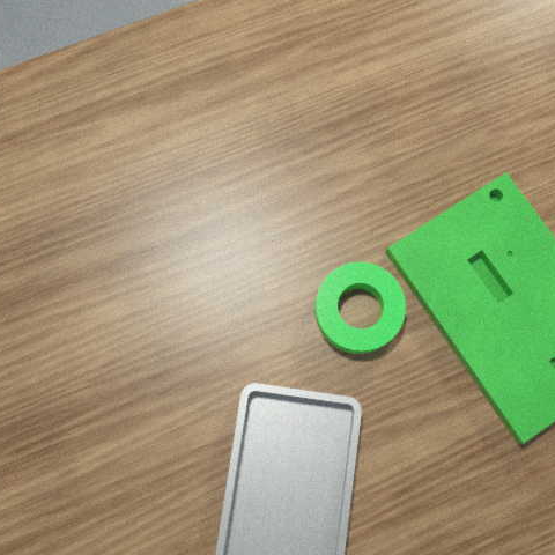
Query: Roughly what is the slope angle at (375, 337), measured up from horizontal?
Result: about 0°
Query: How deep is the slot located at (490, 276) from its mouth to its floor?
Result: about 1.2cm
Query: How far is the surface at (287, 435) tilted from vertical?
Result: about 90°
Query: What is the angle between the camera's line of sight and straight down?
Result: about 12°
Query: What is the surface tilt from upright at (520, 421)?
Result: about 90°
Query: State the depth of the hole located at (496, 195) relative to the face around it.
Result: about 1.2cm
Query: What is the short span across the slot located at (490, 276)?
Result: about 1.3cm
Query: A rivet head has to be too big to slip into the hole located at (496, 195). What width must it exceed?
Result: about 1.0cm
